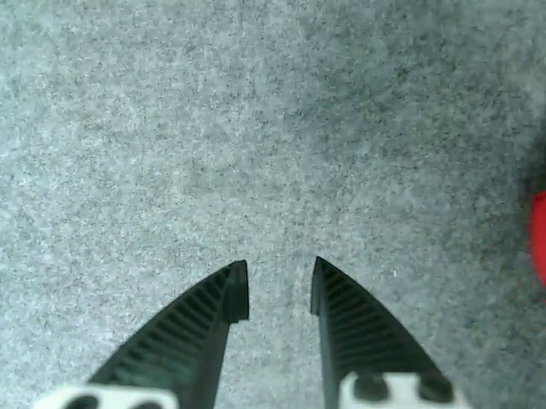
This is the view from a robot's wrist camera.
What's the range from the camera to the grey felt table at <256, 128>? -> 19.7 cm
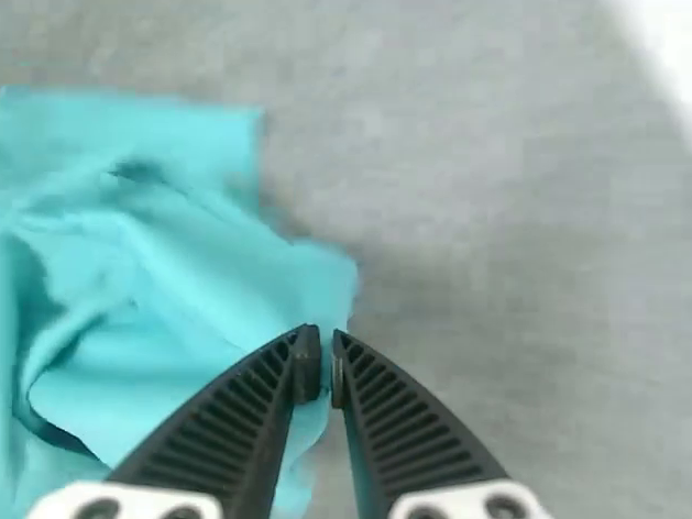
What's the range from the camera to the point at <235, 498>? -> 7.9 cm
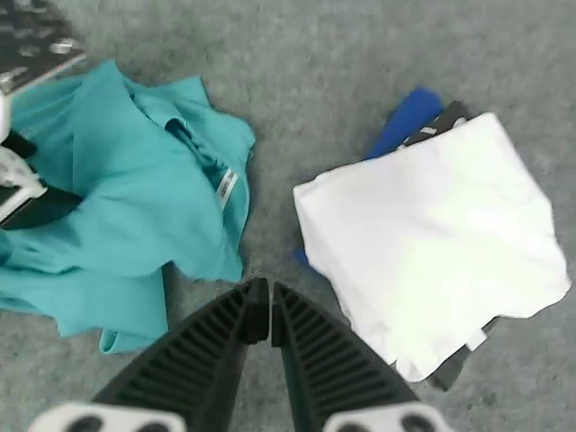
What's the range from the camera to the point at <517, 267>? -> 27.6 cm
